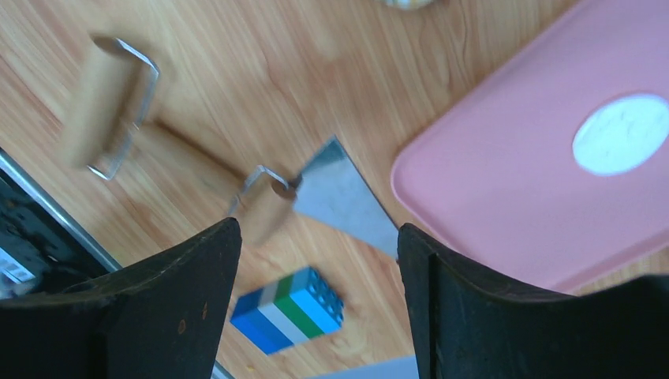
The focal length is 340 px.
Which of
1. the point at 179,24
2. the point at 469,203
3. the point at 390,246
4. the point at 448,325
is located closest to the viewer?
the point at 448,325

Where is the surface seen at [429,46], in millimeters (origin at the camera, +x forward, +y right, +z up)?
(231, 68, 97)

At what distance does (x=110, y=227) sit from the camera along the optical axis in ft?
1.09

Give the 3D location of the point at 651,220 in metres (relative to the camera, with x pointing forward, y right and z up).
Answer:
(0.285, 0.272, -0.028)

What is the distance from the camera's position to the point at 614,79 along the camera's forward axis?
0.23 m

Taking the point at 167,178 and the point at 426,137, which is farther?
the point at 167,178

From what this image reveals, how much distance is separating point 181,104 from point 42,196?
18.3cm

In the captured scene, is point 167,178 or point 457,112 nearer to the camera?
point 457,112

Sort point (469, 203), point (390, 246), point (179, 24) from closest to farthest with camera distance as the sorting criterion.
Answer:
point (179, 24) → point (469, 203) → point (390, 246)

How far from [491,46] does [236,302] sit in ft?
1.11

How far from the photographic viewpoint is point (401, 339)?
1.266ft

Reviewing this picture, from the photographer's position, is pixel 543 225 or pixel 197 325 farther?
pixel 543 225

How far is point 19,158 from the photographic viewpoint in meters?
0.30

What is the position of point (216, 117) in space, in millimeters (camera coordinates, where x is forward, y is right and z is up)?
(268, -91, 56)

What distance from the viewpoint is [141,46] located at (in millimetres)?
244

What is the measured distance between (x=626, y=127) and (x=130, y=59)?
0.36 meters

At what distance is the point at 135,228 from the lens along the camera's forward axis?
12.98 inches

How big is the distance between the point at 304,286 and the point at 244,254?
6.9 centimetres

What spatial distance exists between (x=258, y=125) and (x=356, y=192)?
0.10 meters

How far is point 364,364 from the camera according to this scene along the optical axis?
414 mm

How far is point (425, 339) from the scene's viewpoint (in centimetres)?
9.9

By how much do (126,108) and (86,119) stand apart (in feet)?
0.09

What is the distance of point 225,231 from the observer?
0.12m
